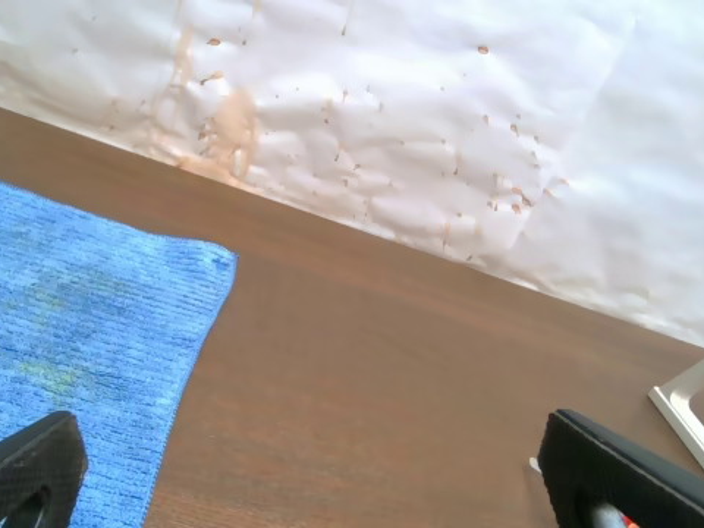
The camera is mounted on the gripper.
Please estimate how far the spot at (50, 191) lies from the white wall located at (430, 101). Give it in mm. I get 421 mm.
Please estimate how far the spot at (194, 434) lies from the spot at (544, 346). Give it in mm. I get 405 mm.
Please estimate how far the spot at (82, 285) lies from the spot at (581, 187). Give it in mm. I get 569 mm.
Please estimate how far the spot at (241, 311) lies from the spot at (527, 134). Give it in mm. I get 404 mm.
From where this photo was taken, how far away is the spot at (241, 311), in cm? Approximately 39.2 cm.
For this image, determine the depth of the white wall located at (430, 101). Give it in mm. The white wall located at (430, 101) sits about 565 mm away.
